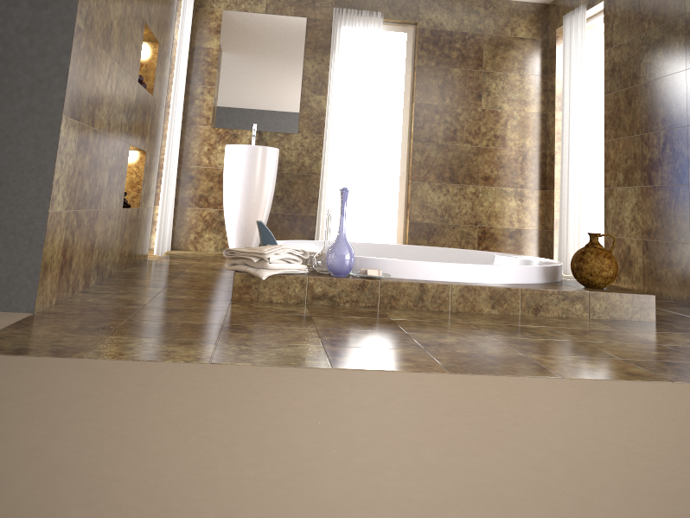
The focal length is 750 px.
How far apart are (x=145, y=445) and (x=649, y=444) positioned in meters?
1.01

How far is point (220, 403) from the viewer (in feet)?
5.87

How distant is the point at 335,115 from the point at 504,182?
5.49ft

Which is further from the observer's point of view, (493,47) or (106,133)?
(493,47)

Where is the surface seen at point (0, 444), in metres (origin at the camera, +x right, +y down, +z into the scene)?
(-0.59, 0.31, 1.43)

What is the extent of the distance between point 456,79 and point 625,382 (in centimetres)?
490

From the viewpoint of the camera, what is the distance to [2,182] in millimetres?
2779

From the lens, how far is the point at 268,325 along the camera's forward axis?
2886 mm

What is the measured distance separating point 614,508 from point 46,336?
5.65 ft

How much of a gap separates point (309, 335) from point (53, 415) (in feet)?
3.92

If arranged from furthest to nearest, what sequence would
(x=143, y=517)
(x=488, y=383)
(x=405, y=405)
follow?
(x=488, y=383) → (x=405, y=405) → (x=143, y=517)

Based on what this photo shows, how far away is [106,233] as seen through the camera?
3898 mm

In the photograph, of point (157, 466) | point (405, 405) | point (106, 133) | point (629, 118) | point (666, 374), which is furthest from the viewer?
point (629, 118)

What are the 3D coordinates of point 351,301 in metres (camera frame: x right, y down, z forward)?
(0.03, 0.18, 3.57)

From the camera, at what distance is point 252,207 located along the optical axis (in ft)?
20.5

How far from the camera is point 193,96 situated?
21.5 ft

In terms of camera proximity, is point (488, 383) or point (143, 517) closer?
point (143, 517)

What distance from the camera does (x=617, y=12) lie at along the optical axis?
17.8 feet

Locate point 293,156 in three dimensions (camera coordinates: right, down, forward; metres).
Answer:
(-0.46, -0.90, 6.67)

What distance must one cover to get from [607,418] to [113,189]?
2822 millimetres

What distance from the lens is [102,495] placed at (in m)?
1.24

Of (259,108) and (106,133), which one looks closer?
(106,133)

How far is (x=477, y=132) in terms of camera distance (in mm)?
6829
